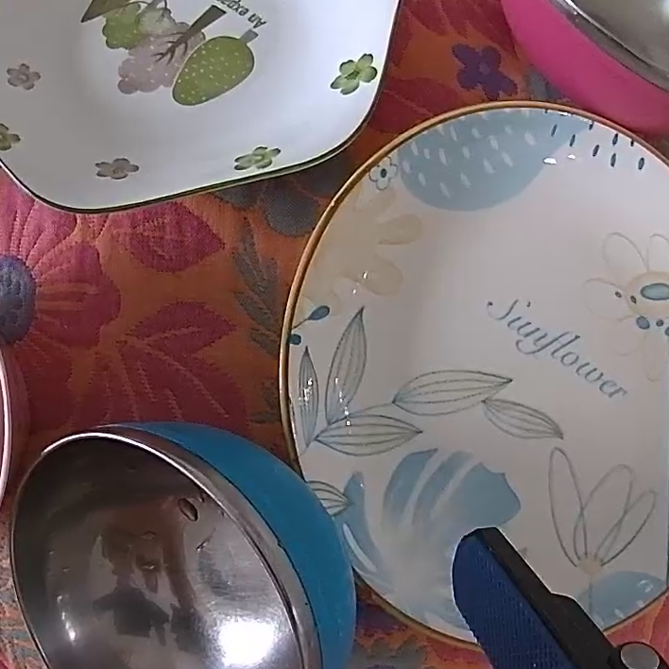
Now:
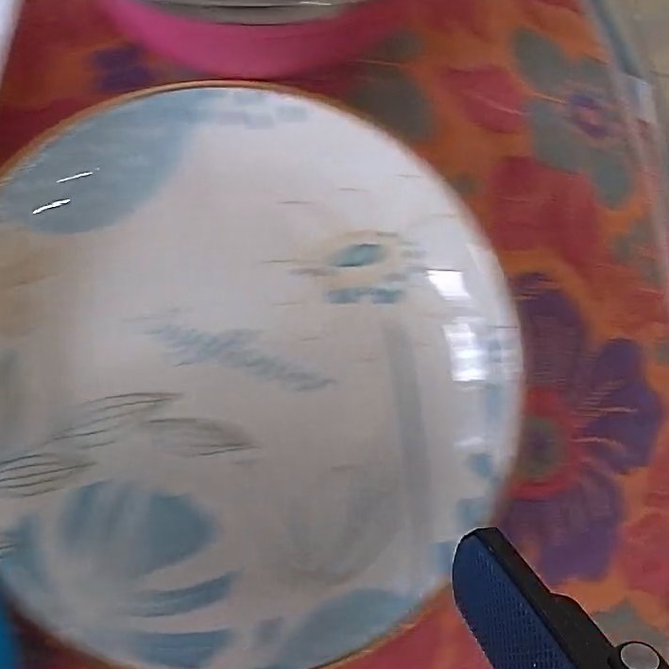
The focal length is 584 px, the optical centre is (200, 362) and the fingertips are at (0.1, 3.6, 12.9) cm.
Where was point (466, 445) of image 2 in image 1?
out of view
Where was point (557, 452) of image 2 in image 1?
out of view
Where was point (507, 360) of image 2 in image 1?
out of view
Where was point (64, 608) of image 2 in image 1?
[383, 569]
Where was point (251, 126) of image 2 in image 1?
[597, 160]
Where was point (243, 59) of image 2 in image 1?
[622, 104]
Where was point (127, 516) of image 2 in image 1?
[450, 486]
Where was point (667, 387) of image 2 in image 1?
out of view
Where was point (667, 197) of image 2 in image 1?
out of view
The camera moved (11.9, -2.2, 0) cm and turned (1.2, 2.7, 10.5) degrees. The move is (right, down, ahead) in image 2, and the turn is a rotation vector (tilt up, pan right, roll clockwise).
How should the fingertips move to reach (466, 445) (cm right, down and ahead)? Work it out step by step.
Same point in image 1: out of view, so can't triangulate
Depth by eye ≈ 18.6 cm
Right of the camera ≈ 9.2 cm
Down from the camera ≈ 2.9 cm
Offset = (right, down, depth) − fingertips = (9.2, 2.9, 18.6) − (0.1, 3.6, 12.9) = (9.1, -0.7, 5.7) cm
If I closed now, would that point be between the fingertips? no
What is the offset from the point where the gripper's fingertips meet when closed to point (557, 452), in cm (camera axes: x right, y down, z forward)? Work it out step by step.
Same point in image 1: out of view, so can't triangulate
Depth by eye ≈ 18.6 cm
Right of the camera ≈ 13.3 cm
Down from the camera ≈ 3.3 cm
Offset = (right, down, depth) − fingertips = (13.3, 3.3, 18.6) − (0.1, 3.6, 12.9) = (13.2, -0.3, 5.7) cm
If I closed now, would that point be between the fingertips? no
